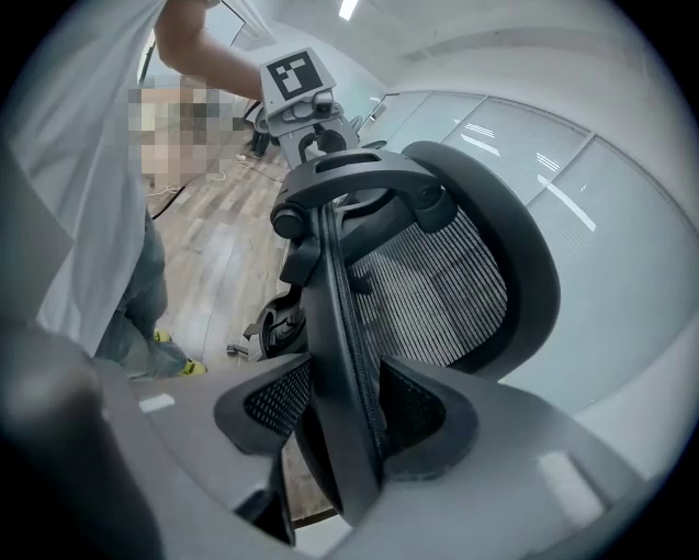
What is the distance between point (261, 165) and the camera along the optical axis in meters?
2.02

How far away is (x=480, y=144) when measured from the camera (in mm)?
914

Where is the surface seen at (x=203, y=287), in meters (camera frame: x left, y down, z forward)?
(0.909, 0.048, 0.840)

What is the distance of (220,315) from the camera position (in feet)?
2.73

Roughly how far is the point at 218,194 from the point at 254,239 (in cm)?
66.8

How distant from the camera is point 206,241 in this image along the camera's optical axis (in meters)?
0.99

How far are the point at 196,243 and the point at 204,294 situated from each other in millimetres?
426

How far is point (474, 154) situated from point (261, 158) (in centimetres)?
286.7

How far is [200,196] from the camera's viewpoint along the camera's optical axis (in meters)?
1.11

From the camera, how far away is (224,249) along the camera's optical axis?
1058 mm

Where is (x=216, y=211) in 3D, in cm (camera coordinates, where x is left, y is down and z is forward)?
(116.6, -60.0, 116.5)

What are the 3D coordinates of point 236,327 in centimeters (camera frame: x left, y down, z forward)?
(67.1, 28.7, 86.0)

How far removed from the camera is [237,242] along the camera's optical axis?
1.17 metres

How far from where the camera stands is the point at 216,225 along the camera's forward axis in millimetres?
1106

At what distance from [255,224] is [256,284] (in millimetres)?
662

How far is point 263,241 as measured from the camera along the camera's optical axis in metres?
1.34
